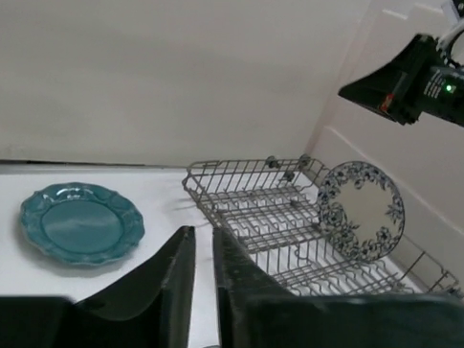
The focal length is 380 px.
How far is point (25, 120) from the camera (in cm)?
70.1
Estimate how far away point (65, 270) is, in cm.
56.6
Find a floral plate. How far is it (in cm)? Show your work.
Location: (360, 204)
Opposite edges: (360, 161), (360, 259)
Apparent span = 259 - 161 = 98 px
Physical span: about 21.1 cm
Distance = focal length * physical span / apparent span = 380 * 21.1 / 98 = 81.8 cm
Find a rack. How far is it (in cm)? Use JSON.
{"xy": [262, 199], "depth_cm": 91.6}
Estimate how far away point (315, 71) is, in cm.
98.2
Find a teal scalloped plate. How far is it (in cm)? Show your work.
Location: (81, 223)
Opposite edges: (20, 219), (144, 228)
Apparent span = sqrt((144 - 20)^2 + (228 - 219)^2) = 124 px
Physical span: about 19.9 cm
Distance = focal length * physical span / apparent span = 380 * 19.9 / 124 = 61.0 cm
